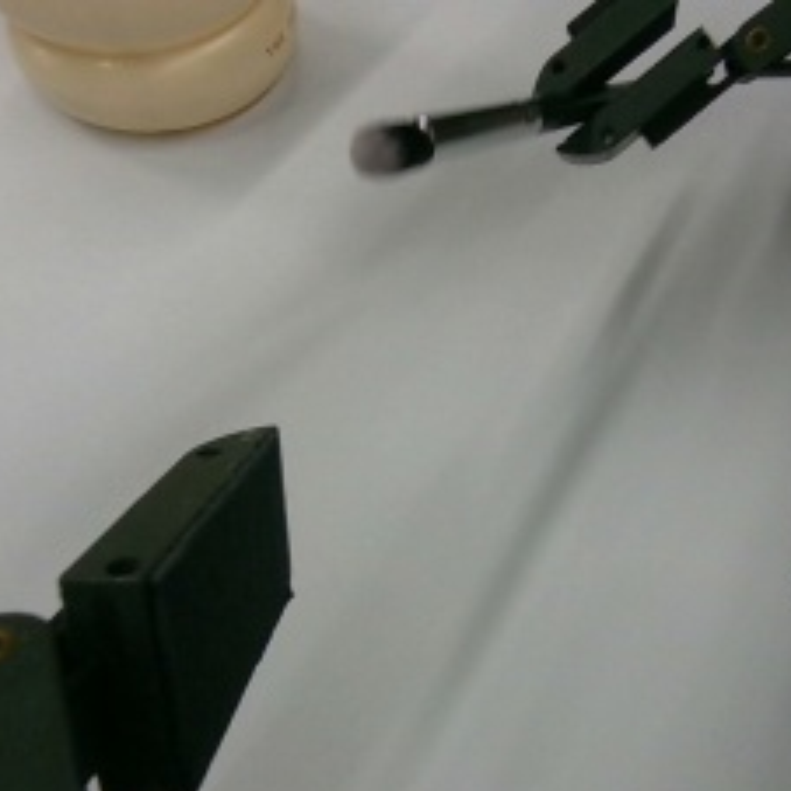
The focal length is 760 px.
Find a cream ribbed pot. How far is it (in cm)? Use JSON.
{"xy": [145, 57], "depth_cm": 24.6}
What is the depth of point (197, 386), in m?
0.23
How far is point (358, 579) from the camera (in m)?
0.20
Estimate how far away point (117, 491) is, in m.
0.21
